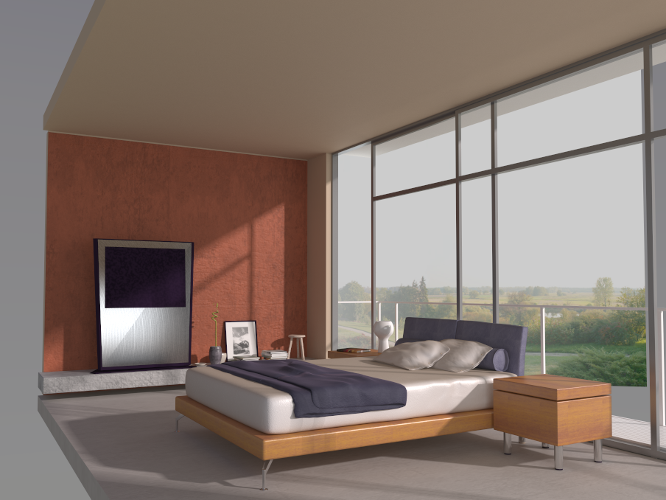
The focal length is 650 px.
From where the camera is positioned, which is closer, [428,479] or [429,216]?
[428,479]

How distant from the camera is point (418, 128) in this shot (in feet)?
24.6

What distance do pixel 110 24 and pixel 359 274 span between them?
70.8ft

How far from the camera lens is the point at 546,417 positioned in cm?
448

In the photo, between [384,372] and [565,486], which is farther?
[384,372]

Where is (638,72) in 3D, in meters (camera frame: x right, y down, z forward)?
(11.55, -6.70, 24.60)

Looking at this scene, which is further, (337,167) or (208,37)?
(337,167)

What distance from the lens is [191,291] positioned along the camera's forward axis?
830cm

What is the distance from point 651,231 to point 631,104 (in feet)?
73.2

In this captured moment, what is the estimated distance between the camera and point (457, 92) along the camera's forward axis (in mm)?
6359

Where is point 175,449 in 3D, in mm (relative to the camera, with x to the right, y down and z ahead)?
(-1225, 1554, 5090)

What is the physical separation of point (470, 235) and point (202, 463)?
2172 cm

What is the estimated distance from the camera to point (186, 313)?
8205mm

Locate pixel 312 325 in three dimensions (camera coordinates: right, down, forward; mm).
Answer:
(-301, 1086, 9378)

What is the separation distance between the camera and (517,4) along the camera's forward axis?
441 cm

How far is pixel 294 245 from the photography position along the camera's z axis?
9.48m

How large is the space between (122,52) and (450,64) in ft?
8.90

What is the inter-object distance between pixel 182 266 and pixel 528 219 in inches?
758

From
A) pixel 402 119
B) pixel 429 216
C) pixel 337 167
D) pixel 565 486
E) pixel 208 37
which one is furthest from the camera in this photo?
pixel 429 216

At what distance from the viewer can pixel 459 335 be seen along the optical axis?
6.03 m

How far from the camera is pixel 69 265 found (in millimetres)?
8000

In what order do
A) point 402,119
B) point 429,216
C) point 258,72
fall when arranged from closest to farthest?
point 258,72
point 402,119
point 429,216

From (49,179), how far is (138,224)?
1160 millimetres
